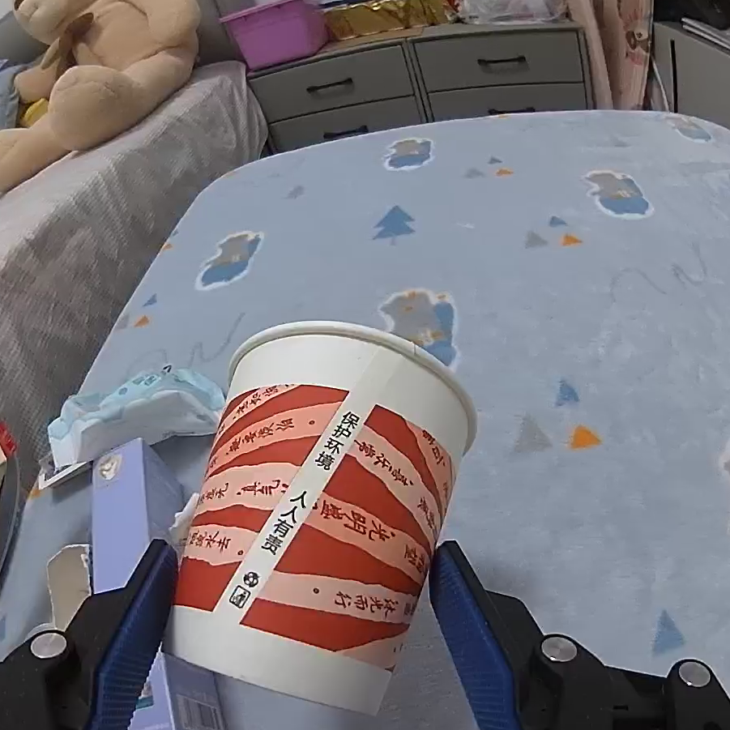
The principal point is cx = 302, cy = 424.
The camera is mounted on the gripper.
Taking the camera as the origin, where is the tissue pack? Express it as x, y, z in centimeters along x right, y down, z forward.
-8.6, -0.8, 25.6

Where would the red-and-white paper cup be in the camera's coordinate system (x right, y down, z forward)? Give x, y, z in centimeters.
0.5, 1.6, 9.7

